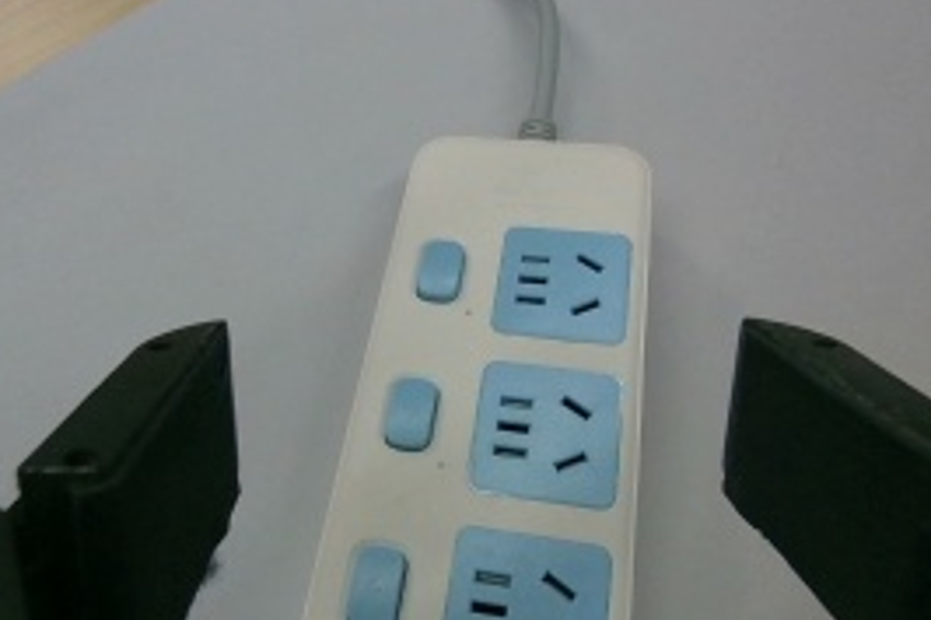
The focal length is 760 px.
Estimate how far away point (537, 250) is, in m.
0.209
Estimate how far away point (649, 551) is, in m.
0.195
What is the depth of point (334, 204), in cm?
26.5
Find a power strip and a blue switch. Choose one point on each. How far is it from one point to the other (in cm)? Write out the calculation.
Power strip: at (470, 586), depth ≈ 16.6 cm
Blue switch: at (379, 565), depth ≈ 17.0 cm
Gap across the image ≈ 2.0 cm
Depth gap = 17.0 − 16.6 = 0.4 cm
Distance = √(gap across the image² + depth gap²) = √(2.0² + 0.4²) = 2.0 cm
